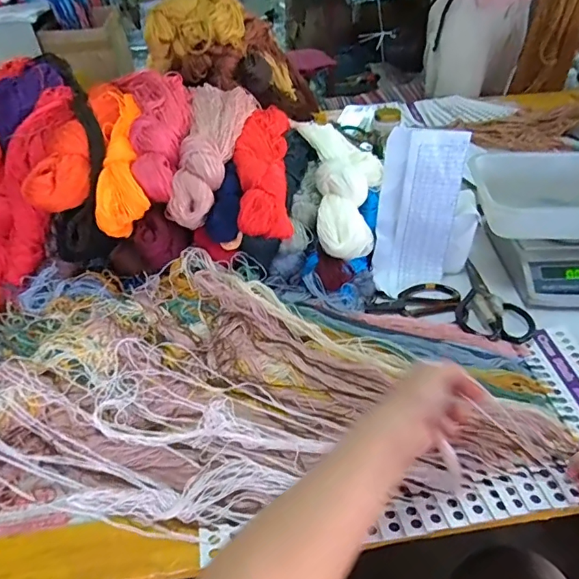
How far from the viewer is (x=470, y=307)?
28.36 inches

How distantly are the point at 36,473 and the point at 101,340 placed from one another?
0.17m

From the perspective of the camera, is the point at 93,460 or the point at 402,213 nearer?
the point at 93,460

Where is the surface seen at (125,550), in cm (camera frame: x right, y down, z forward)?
(-17.1, 27.2, 49.9)

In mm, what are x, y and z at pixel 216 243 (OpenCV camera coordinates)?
(-105, -67, 679)

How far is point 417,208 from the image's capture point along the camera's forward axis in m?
0.74

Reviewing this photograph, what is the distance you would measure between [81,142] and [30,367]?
0.999 feet

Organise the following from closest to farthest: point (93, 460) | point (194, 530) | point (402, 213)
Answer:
point (194, 530) → point (93, 460) → point (402, 213)

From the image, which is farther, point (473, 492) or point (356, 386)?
point (356, 386)

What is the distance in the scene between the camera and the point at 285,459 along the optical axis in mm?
533

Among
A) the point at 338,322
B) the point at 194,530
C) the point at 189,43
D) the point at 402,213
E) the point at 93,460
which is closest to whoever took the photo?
the point at 194,530

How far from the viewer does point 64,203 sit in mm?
628

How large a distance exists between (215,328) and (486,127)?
3.265ft

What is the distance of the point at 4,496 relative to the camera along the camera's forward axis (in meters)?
0.54

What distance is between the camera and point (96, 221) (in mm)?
623

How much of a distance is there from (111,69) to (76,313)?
217.2cm

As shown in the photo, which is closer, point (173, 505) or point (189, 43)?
point (173, 505)

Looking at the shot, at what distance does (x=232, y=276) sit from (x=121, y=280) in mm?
164

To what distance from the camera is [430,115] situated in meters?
1.32

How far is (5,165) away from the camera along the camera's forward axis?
2.103 feet

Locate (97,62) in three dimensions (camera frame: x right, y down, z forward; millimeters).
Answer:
(-966, -1145, 2355)

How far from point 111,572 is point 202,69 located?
33.79 inches

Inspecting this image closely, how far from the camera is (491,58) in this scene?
57.05 inches
